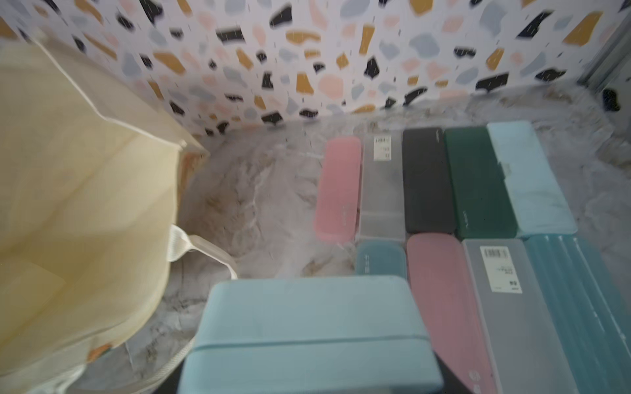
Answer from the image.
The real-world length of the light blue pencil case at pixel x=535, y=194 comes to approximately 186 mm.
In camera coordinates, the light blue pencil case at pixel x=535, y=194 has a depth of 321 mm.
